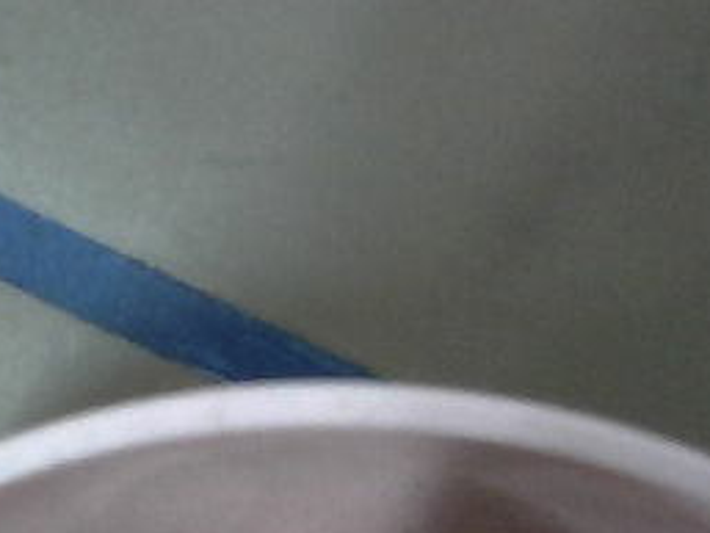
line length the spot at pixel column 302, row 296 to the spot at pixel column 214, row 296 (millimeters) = 11
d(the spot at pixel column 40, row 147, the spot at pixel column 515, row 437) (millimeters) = 69
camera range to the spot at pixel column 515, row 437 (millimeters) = 140
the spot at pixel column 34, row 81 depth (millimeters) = 159
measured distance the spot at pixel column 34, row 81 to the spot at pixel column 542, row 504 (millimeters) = 81
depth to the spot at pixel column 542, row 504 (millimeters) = 151
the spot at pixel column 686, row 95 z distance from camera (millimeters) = 167
